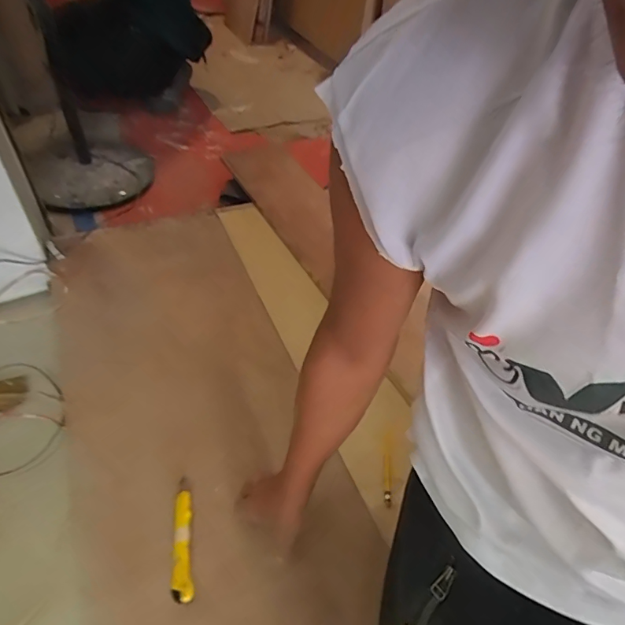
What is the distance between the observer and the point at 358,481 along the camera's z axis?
2.392 ft

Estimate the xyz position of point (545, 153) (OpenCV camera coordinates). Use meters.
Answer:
(0.087, -0.059, 0.164)

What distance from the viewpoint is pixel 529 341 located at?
0.719ft

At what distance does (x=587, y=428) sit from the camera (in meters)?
0.257

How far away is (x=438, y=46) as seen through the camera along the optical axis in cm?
17.7

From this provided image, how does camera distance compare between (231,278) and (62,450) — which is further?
(231,278)

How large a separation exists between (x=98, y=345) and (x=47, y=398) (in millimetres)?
179

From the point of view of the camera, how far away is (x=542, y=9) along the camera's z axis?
0.155 meters

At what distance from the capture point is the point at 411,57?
0.182m

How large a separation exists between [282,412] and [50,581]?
0.442 metres

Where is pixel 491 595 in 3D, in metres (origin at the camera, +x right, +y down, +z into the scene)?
(0.150, 0.238, 0.370)

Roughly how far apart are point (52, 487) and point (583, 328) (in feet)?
2.685

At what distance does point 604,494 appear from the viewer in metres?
0.276

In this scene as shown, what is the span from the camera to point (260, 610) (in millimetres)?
586

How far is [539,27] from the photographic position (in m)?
0.157

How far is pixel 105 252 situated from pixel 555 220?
1083 mm

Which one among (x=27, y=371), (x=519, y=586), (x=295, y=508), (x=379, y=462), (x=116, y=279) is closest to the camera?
(x=519, y=586)

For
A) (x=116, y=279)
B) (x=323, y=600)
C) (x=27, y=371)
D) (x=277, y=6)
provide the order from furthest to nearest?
(x=277, y=6) > (x=116, y=279) > (x=27, y=371) > (x=323, y=600)

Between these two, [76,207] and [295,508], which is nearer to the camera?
[295,508]

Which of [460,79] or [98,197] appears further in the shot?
[98,197]

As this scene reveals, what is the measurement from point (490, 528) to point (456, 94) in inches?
13.25

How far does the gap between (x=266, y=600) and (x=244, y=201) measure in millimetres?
975

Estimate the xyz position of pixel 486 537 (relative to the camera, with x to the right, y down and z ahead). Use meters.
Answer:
(0.144, 0.187, 0.367)
